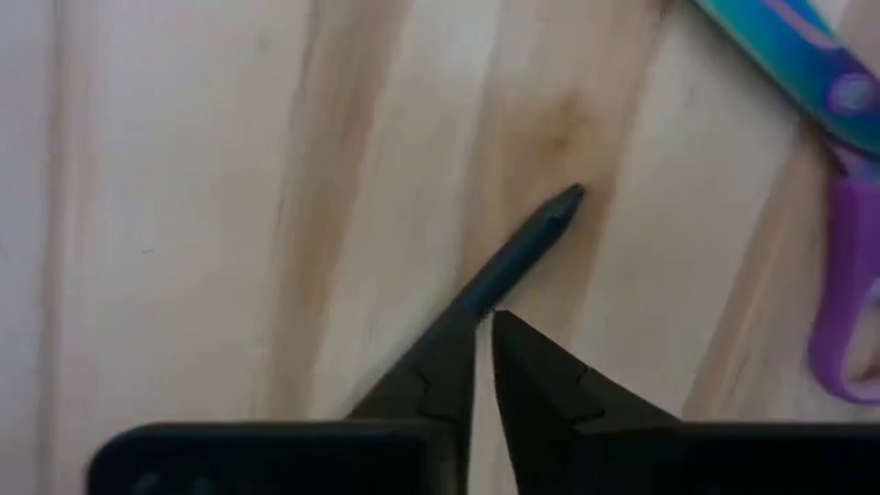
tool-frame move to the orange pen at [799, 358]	can't see any orange pen
pixel of the pen	[530, 248]
